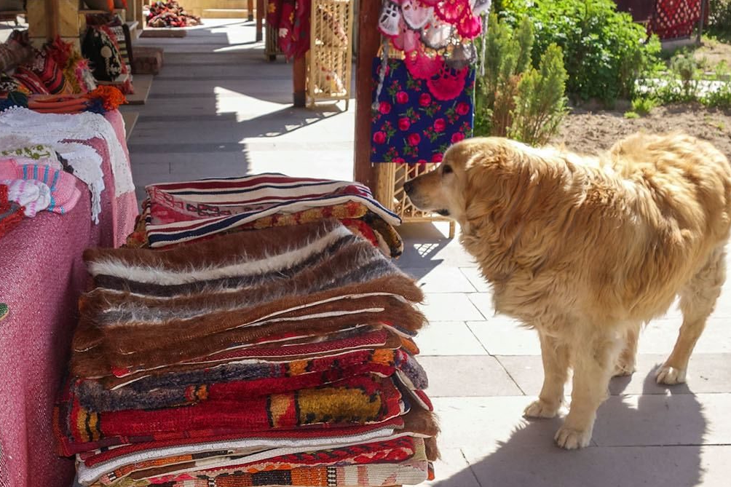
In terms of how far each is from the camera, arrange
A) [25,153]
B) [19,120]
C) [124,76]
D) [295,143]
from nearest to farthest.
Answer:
[25,153] → [19,120] → [295,143] → [124,76]

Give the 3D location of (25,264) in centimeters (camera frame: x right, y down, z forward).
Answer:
(-70, 4, 198)

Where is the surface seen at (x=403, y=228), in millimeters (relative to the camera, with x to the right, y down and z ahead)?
(227, -88, 6145)

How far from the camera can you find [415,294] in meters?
1.91

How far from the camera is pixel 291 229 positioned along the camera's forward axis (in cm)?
227

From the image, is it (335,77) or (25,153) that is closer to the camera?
(25,153)

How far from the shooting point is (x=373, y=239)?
2541 mm

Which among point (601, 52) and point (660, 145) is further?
point (601, 52)

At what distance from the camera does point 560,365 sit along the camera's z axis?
3788 mm

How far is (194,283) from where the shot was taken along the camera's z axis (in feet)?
6.77

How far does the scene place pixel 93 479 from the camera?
1.78 metres

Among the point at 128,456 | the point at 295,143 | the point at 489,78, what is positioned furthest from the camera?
the point at 295,143

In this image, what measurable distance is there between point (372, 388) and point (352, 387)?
0.04 metres

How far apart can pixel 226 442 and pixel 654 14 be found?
14230 mm

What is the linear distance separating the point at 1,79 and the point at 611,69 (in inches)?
223

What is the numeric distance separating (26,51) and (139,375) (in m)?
7.27

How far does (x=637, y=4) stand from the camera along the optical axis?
14726 millimetres

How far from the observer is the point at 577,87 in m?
9.75

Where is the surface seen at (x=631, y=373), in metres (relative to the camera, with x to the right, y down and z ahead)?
(1.11, 0.55, 4.33)

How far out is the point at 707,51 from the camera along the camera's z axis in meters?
13.7

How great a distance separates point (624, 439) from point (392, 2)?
2.68 m

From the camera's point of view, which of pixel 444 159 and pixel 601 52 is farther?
pixel 601 52

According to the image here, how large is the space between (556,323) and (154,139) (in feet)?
17.9
